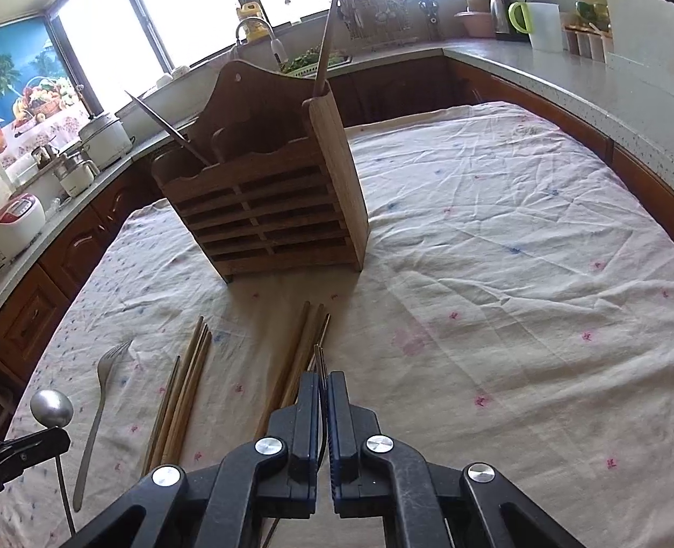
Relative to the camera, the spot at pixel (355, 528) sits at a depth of 128 mm.
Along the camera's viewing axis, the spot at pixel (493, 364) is 174 mm out.
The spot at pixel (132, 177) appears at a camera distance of 1302 mm.
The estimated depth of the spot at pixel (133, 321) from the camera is 319 mm.
